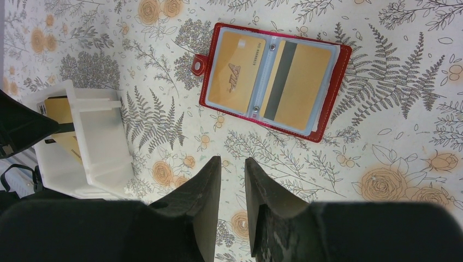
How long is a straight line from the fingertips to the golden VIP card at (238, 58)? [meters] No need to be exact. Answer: 0.16 m.
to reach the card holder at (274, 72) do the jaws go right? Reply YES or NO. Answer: YES.
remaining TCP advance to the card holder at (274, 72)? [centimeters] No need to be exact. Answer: 14 cm.
